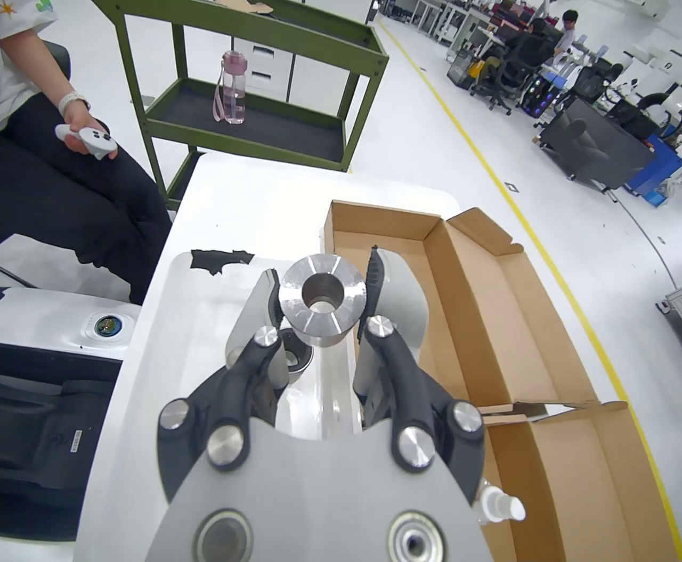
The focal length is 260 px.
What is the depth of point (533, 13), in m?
2.746
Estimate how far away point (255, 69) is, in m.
1.440
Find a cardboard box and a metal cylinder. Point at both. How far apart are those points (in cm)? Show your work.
Cardboard box: at (498, 344), depth ~ 34.7 cm
Metal cylinder: at (311, 281), depth ~ 11.8 cm
Difference across the image ~ 26.0 cm
Depth difference = 34.7 - 11.8 = 22.9 cm
Distance = sqrt(difference across the image**2 + depth difference**2) = sqrt(26.0**2 + 22.9**2) = 34.6 cm
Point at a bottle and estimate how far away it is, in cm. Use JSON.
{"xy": [235, 63], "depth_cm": 74.6}
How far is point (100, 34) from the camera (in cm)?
173.4
